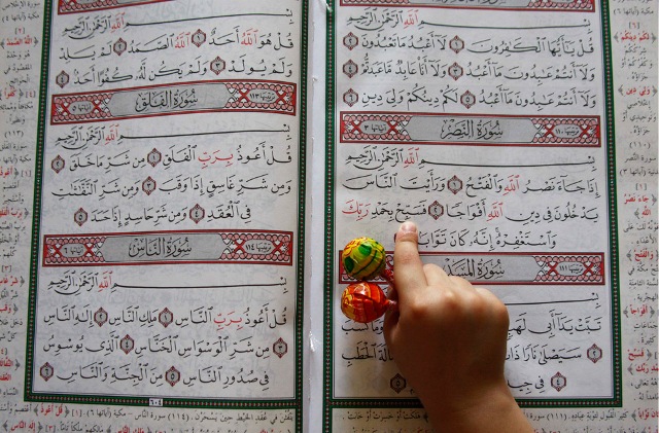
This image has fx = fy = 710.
Q1. is the shiny foil candy located at (x=363, y=301) over 1 centimetre wide
A1. yep

Q2. the depth at the shiny foil candy located at (x=363, y=301)? [centimetres] No need to be exact.
A2. ~38 centimetres

